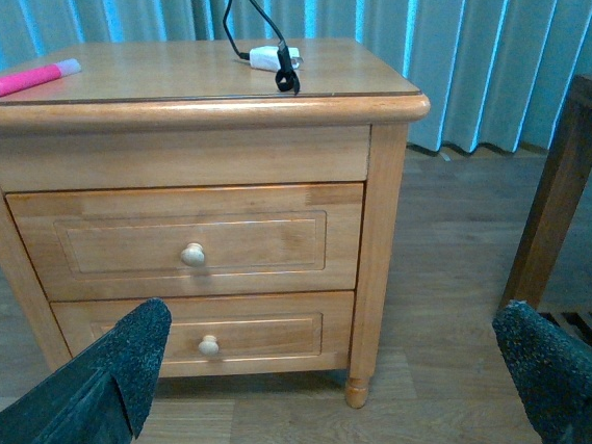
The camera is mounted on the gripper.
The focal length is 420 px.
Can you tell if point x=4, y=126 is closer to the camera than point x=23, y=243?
Yes

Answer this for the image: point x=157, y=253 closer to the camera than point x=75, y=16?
Yes

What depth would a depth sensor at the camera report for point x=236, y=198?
Around 16.8 in

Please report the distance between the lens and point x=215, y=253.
Around 18.2 in

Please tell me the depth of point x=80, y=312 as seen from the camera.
Around 19.6 in

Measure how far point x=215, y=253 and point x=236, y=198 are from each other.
Around 2.9 in

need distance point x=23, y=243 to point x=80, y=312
Around 4.2 in

